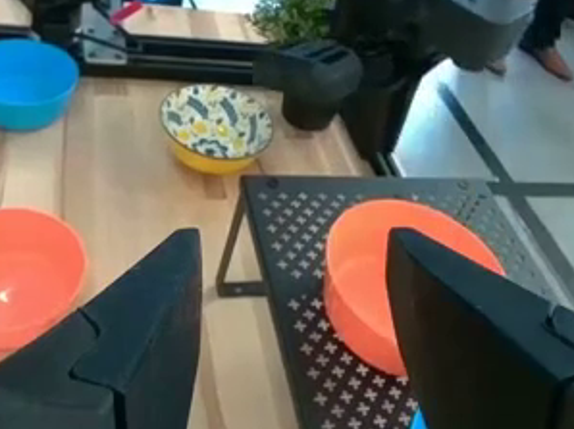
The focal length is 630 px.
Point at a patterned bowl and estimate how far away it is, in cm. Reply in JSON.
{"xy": [216, 120], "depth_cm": 70.4}
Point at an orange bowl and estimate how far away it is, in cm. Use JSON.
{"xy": [357, 245], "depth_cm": 38.0}
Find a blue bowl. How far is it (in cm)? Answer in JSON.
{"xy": [18, 72], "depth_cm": 70.3}
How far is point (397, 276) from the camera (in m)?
0.10
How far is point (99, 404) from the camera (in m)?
0.06
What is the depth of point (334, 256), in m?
0.36
